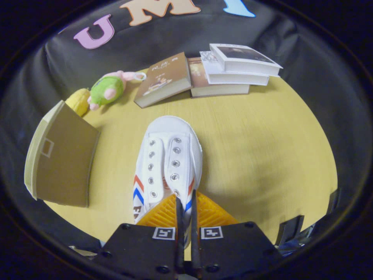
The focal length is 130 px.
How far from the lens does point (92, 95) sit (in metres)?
0.329

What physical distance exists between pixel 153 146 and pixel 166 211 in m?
0.096

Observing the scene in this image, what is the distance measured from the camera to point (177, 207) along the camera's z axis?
0.109 meters

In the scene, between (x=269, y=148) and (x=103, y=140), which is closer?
(x=269, y=148)

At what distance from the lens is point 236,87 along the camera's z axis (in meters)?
0.290

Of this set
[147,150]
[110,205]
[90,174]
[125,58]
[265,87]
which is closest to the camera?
[147,150]

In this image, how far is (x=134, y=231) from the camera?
0.193ft

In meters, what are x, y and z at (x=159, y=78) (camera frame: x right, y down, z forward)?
(-0.078, -0.202, 0.322)

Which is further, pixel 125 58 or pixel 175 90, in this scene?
pixel 125 58

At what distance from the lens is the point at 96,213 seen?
0.211 m

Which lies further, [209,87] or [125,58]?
[125,58]

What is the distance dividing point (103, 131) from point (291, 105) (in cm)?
57.8

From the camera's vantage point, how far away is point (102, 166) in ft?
0.909

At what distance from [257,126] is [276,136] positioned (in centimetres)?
5.4

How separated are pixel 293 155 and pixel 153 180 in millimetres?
283

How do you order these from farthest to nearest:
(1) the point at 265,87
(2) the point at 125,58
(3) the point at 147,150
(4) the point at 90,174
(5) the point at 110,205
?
(2) the point at 125,58 → (1) the point at 265,87 → (4) the point at 90,174 → (5) the point at 110,205 → (3) the point at 147,150

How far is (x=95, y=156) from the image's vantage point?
296 millimetres

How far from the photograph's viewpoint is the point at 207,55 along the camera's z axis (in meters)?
0.353

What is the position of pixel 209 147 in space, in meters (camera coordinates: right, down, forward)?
(0.047, 0.016, 0.253)

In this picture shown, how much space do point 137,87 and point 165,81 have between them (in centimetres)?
18.0

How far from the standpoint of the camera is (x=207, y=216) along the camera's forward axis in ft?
0.291

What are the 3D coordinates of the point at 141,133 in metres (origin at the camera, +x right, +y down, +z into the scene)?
(-0.113, -0.020, 0.303)

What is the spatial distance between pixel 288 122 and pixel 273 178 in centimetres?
17.6
